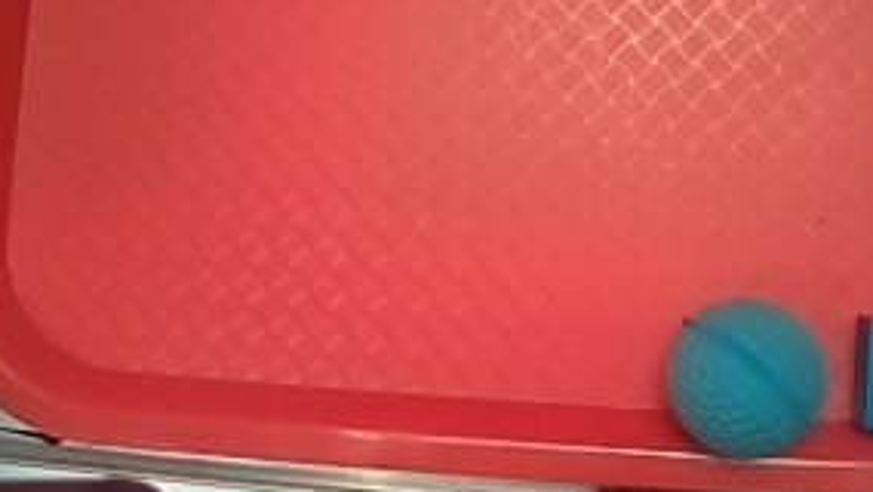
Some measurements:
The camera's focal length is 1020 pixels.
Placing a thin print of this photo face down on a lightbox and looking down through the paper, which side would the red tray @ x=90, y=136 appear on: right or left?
Right
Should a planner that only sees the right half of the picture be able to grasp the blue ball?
Yes
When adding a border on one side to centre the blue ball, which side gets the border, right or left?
Right
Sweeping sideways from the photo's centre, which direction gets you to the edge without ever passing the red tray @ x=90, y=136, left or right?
Right
